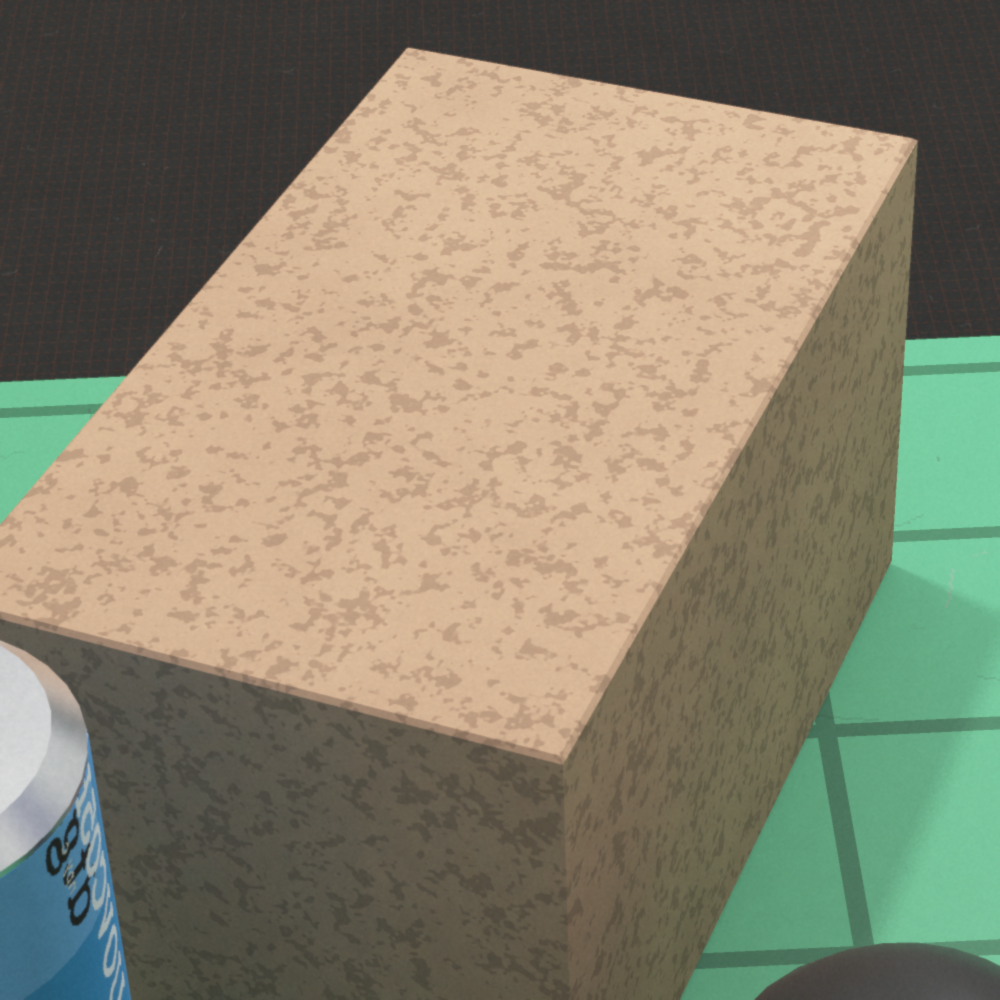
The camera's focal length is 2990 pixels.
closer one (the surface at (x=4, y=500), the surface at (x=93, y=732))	the surface at (x=93, y=732)
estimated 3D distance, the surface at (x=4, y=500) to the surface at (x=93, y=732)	18 centimetres
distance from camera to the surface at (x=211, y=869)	46 centimetres
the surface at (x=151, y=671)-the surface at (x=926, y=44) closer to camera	the surface at (x=151, y=671)
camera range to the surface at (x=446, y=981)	45 centimetres
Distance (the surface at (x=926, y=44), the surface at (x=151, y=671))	174 centimetres
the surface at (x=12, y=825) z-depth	36 centimetres
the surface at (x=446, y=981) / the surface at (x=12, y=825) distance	11 centimetres
